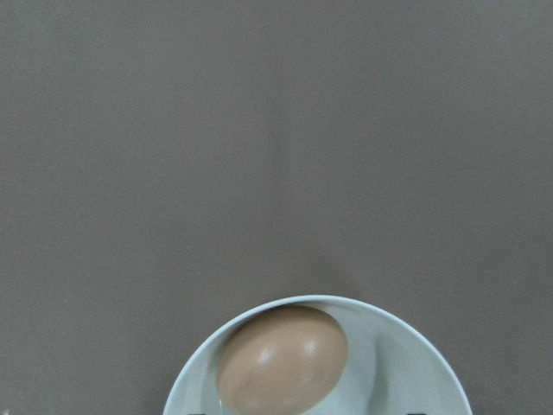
Point (409,293) appears at a camera distance of 199 millimetres.
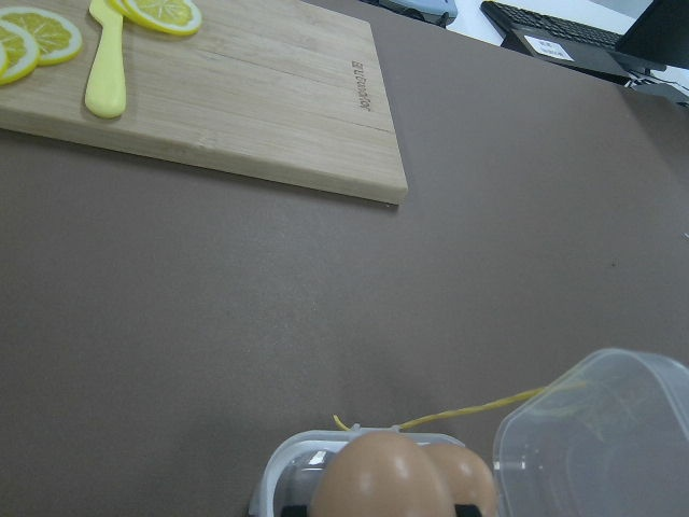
Point (150,322) appears at a camera distance of 250 millimetres.
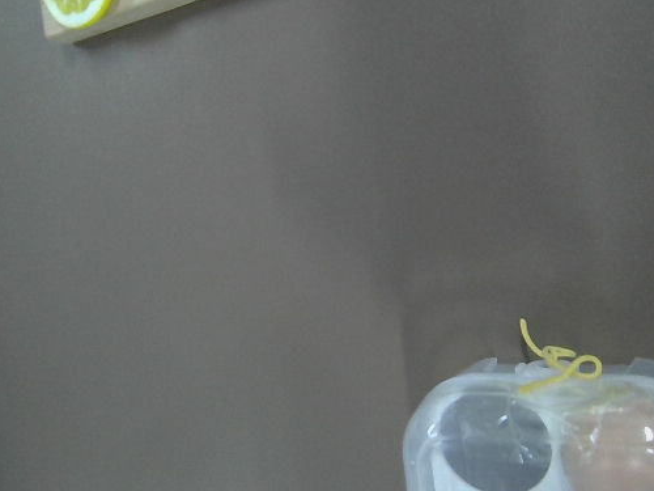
Point (241,335) appears at a camera distance of 330 millimetres.
